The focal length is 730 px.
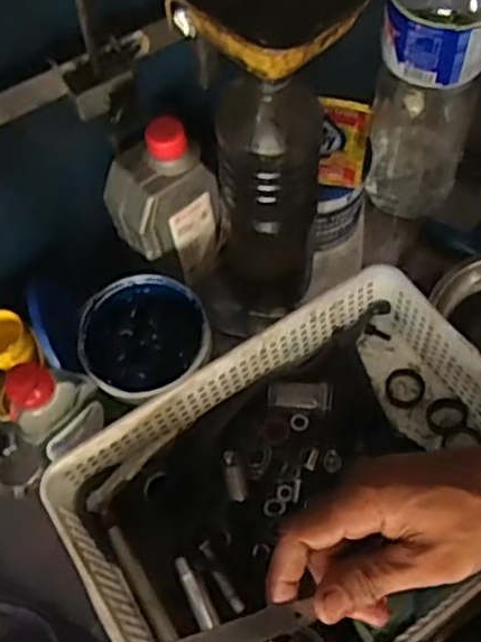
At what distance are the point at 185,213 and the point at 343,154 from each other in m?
0.153

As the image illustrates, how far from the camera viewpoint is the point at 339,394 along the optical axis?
62.0cm

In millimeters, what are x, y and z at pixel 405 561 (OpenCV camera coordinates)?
(84, 122, 358)

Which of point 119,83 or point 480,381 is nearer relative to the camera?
point 119,83

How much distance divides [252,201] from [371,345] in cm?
19.6

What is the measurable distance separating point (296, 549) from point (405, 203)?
42.9cm

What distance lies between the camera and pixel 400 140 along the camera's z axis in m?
0.750

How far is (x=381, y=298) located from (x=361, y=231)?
0.112 meters

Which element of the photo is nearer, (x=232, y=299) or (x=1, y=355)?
(x=1, y=355)

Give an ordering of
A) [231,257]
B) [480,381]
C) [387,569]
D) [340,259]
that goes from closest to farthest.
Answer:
[387,569]
[480,381]
[231,257]
[340,259]

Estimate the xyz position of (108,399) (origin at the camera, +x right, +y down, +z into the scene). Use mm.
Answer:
(-103, 63, 589)

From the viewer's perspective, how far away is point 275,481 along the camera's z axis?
594 millimetres

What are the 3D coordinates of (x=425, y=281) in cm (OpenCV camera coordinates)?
(19.0, -4.0, 72.5)

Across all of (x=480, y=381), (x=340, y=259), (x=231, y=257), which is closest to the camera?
(x=480, y=381)

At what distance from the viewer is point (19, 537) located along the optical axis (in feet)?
2.002

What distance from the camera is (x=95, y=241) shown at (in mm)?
623

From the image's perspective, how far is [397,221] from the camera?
2.344ft

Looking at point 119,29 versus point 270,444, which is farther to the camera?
point 270,444

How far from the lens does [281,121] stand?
1.577 feet

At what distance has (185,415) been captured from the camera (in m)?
0.591

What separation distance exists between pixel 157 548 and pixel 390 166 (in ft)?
1.412

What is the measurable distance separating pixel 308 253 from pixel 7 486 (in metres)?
0.320

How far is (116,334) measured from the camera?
2.085 feet
